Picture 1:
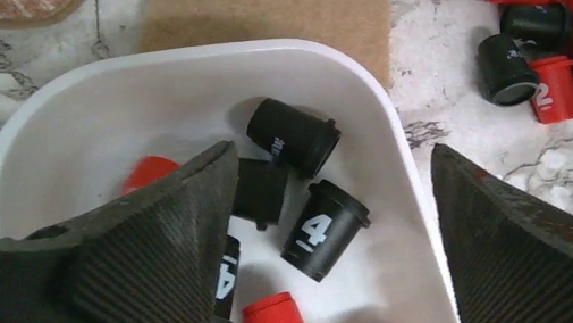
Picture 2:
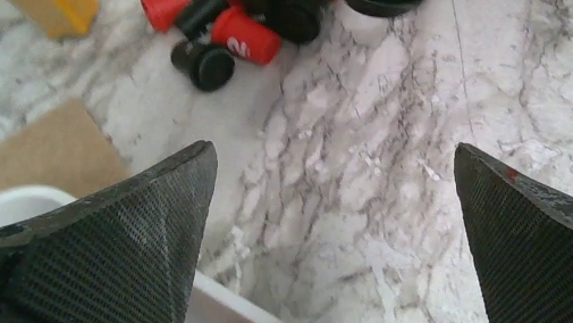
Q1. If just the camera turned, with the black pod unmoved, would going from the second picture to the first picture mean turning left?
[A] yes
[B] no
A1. A

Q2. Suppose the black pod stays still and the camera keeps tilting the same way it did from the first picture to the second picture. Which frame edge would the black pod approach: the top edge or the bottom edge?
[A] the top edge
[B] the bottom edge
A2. A

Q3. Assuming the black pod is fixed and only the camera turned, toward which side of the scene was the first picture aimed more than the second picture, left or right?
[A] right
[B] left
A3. B

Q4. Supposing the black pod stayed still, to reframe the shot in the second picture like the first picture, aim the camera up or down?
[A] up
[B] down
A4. A

